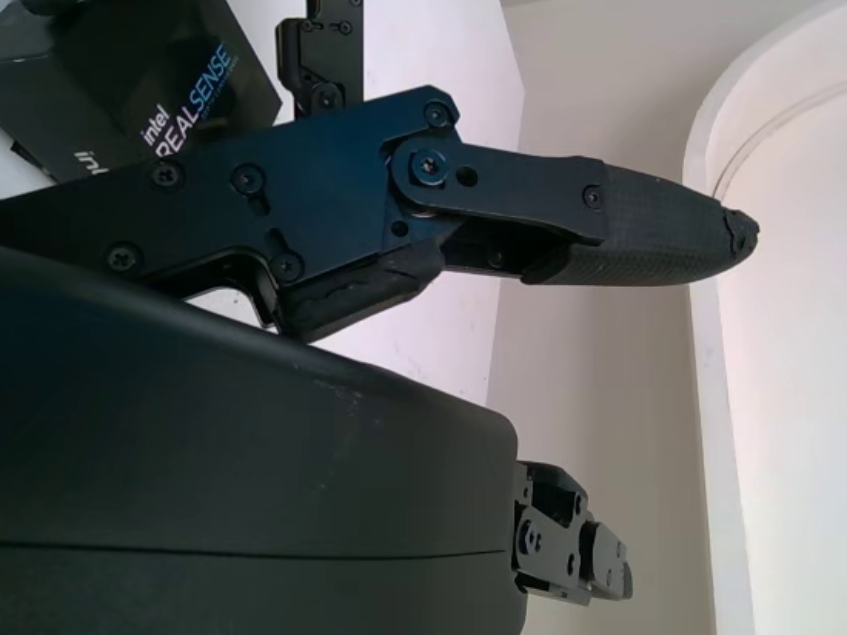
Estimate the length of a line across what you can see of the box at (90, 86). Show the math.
Real span ≈ 9.3 cm
Opposite edges: (8, 132), (230, 9)
Span in the image = √((230 - 8)² + (132 - 9)²) = 254 px
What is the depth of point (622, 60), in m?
0.907
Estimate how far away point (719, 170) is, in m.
0.728
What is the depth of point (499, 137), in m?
0.779
